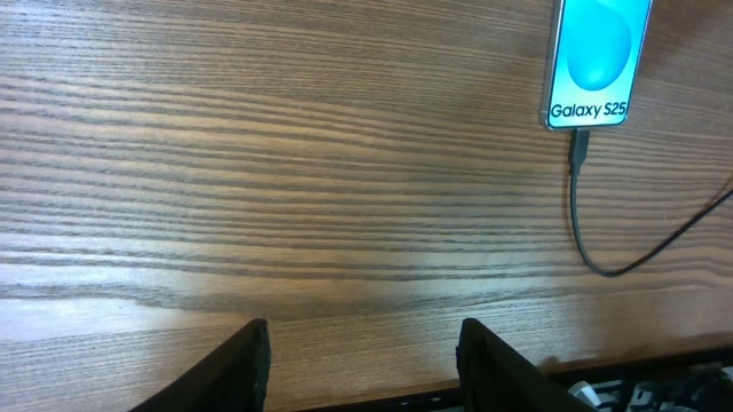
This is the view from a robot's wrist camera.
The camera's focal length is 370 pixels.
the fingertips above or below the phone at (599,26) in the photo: below
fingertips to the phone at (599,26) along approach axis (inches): 7.9
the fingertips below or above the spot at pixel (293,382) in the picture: above
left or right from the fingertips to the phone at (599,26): right
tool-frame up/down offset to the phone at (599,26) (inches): up by 2.8
